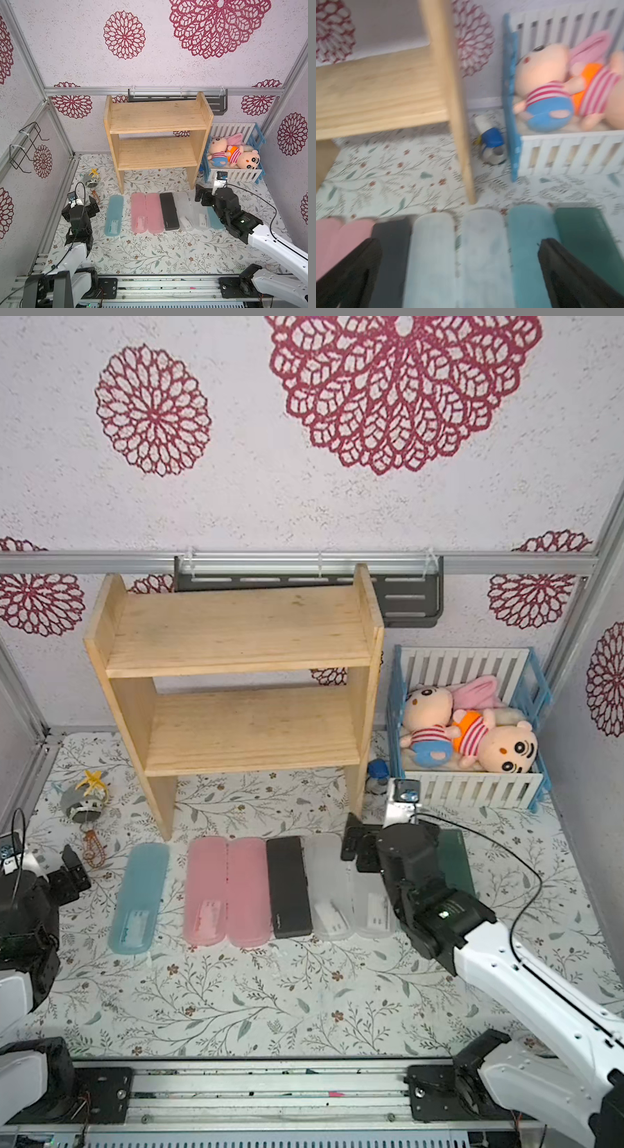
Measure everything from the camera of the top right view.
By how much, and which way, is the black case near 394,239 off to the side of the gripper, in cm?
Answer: 11.6 cm left
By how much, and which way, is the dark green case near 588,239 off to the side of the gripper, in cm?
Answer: 18.9 cm right
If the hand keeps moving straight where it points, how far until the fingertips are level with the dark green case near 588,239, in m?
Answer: 0.112 m
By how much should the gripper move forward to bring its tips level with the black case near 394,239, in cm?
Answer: 14.1 cm
